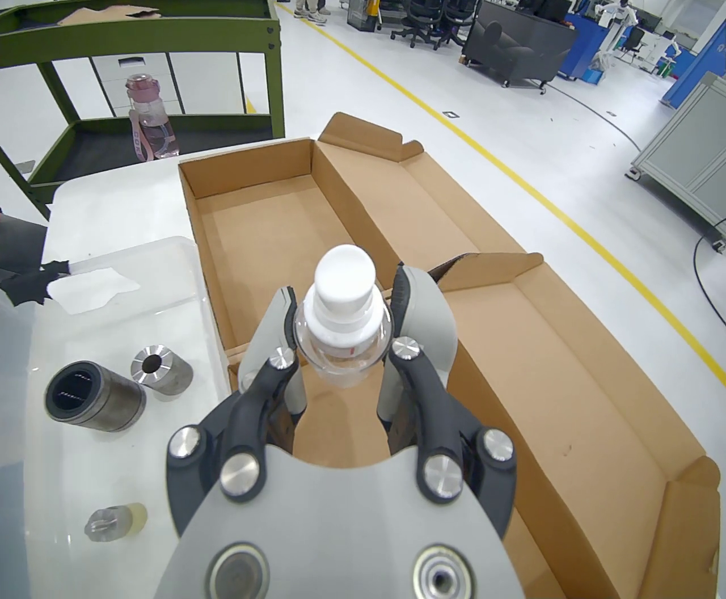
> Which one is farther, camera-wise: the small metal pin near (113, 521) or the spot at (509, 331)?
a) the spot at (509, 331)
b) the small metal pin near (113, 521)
a) the spot at (509, 331)
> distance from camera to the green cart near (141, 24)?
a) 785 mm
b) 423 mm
b) 423 mm
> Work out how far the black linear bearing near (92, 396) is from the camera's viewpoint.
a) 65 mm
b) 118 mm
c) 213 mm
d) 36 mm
c) 213 mm
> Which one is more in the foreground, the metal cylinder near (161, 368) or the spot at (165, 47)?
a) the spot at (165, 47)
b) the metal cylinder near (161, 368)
b) the metal cylinder near (161, 368)
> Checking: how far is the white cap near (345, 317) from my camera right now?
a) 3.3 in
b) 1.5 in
a) 3.3 in
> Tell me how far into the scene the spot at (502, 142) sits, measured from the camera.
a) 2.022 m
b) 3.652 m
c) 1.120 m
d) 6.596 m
a) 2.022 m
